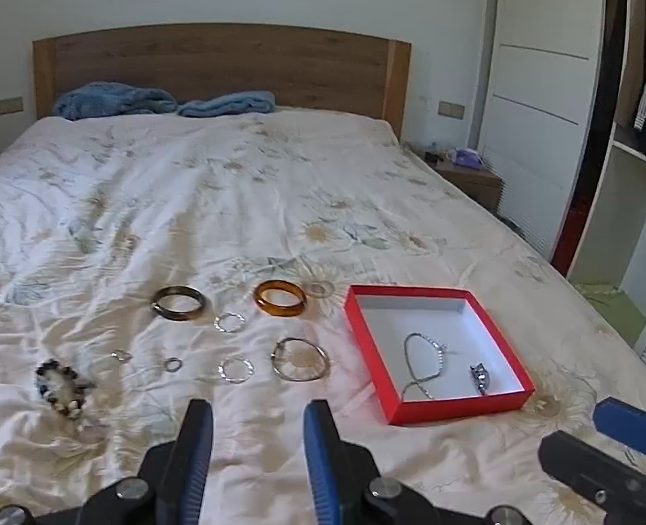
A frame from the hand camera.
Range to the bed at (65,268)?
I'd estimate 0.56 meters.
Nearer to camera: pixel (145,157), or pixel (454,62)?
Pixel (145,157) is the nearer one.
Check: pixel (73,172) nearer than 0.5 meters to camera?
No.
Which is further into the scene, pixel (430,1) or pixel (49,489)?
Looks like pixel (430,1).
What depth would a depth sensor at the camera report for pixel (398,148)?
It's roughly 1.62 meters from the lens.
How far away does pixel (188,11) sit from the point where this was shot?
Close to 1.61 meters.
